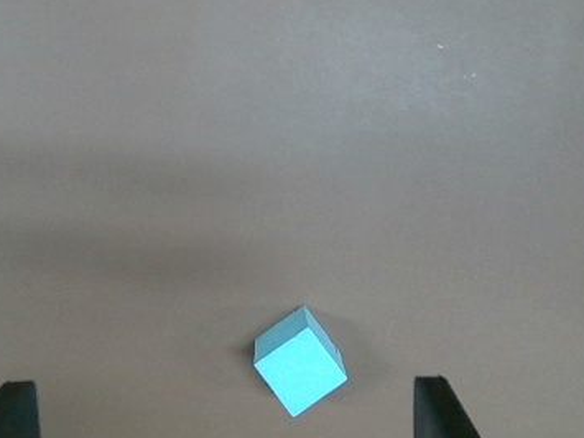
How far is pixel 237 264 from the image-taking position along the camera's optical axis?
60.4 centimetres

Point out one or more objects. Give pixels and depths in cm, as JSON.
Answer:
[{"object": "light blue block", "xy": [300, 361], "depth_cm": 55.8}]

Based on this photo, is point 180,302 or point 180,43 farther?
point 180,302

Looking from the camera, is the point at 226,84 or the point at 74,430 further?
the point at 74,430

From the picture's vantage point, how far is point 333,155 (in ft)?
1.928

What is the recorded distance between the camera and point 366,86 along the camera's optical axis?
577mm

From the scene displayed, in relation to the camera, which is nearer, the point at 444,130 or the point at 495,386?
the point at 444,130

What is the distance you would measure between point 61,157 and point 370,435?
39.5 centimetres

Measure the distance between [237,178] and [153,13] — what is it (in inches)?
6.65

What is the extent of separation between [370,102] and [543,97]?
6.26 inches

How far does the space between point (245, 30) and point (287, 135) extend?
0.103 metres

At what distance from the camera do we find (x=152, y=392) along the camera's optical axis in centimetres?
62.4

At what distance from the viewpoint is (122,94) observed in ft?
1.880

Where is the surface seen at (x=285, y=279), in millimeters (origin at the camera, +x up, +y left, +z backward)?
(-55, 7, -607)

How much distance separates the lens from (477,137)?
0.588 metres

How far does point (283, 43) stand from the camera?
56.9 cm

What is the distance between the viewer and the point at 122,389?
62.2cm

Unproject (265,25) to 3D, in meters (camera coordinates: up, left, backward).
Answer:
(0.176, 0.024, -0.565)
